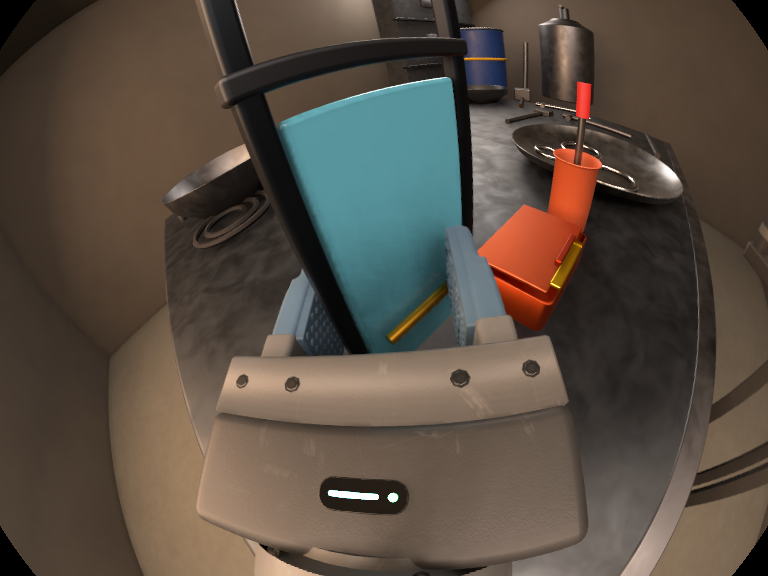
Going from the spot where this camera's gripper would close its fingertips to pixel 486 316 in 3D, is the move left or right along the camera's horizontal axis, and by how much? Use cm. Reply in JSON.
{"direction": "right", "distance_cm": 2.6}

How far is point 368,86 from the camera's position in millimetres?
2165

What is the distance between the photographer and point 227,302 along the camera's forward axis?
1.316ft

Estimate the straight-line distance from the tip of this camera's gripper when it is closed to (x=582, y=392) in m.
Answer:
0.235

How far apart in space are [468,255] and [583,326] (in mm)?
258

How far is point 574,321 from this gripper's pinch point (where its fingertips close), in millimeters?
257

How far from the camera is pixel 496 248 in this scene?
0.919ft

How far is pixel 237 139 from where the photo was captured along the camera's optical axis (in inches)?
66.11

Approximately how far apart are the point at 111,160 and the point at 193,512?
2.177 meters

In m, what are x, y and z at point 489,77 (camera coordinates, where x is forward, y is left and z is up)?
(1.287, -0.676, 1.349)

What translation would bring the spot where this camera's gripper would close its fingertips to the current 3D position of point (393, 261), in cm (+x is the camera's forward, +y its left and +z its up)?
(-2.1, 0.1, 0.0)

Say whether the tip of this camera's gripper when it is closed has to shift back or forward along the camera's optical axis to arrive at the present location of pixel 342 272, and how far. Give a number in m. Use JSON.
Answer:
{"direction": "back", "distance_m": 0.037}

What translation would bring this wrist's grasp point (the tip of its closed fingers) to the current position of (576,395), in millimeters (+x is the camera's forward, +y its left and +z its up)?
(74, -183, -116)

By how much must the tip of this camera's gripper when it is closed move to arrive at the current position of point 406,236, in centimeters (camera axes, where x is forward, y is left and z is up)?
(-2.2, -0.5, 1.0)

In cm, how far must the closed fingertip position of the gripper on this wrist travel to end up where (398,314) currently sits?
2.4

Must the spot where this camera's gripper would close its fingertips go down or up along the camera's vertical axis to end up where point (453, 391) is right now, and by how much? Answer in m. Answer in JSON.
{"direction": "down", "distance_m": 0.035}

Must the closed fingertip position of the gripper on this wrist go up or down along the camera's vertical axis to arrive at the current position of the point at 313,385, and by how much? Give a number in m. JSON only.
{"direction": "down", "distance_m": 0.036}

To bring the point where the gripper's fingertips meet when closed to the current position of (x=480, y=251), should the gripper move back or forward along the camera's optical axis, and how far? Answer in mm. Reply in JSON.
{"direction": "forward", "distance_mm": 151}

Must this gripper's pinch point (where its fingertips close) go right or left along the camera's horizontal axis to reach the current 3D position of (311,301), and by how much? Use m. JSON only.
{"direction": "left", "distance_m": 0.031}

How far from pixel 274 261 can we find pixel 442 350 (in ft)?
1.450
